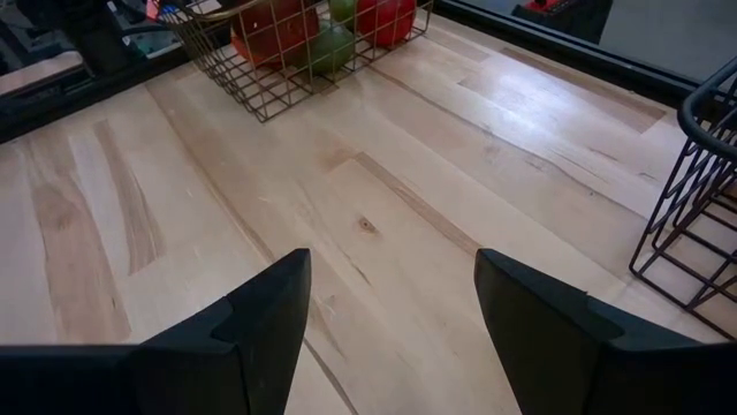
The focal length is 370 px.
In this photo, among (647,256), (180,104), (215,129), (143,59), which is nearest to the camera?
(647,256)

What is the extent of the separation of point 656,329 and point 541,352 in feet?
0.066

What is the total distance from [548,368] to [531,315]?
0.034ft

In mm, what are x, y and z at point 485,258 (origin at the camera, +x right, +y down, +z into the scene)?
(31, 14, 100)

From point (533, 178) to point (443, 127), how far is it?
9.3cm

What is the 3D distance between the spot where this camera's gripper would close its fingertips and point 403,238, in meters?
0.163

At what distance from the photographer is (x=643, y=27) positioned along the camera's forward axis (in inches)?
78.49

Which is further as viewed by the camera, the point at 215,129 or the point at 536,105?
the point at 215,129

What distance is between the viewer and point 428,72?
1.326 feet

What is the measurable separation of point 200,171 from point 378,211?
6.85 inches

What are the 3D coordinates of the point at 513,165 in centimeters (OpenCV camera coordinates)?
(11.8, -3.2, 30.4)

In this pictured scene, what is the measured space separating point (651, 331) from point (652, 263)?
0.222m

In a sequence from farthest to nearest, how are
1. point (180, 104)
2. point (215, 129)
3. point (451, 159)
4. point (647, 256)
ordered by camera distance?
point (180, 104) → point (215, 129) → point (451, 159) → point (647, 256)

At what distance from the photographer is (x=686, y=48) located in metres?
1.822

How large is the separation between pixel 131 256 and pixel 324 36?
279 mm

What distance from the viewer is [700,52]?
1796mm

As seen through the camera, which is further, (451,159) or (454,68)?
(454,68)

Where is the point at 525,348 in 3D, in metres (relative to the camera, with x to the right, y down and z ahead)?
(0.034, 0.031, 0.081)

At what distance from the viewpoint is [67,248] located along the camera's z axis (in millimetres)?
303

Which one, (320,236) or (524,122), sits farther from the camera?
(524,122)

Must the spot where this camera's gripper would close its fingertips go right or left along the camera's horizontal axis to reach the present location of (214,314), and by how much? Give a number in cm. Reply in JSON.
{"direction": "left", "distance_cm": 3.8}

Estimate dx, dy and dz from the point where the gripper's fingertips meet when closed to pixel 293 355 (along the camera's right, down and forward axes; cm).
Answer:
(-2.8, 1.7, -2.0)

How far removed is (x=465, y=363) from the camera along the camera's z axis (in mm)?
212

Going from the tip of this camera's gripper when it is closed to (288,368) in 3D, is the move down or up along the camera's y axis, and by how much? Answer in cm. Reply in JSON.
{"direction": "down", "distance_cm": 1.8}

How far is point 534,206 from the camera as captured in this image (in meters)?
0.275

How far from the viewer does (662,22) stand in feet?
6.580

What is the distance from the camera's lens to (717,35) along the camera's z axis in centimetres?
186.4
